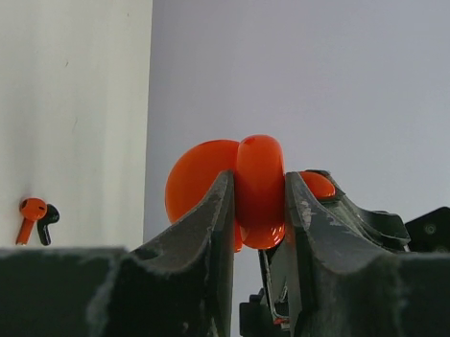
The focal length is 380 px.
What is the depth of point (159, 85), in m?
0.766
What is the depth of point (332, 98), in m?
0.811
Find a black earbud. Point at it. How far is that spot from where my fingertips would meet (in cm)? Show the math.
Where the fingertips would meet: at (259, 177), depth ≈ 14.9 cm
Black earbud: at (52, 216), depth ≈ 28.1 cm
Ahead = object depth - fingertip depth = 28.1 - 14.9 = 13.2 cm
Right of the fingertips ≈ -16.0 cm
Down from the fingertips ≈ 4.7 cm
Distance = √(ahead² + right² + down²) = √(13.2² + (-16.0)² + 4.7²) = 21.3 cm
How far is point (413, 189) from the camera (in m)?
0.846
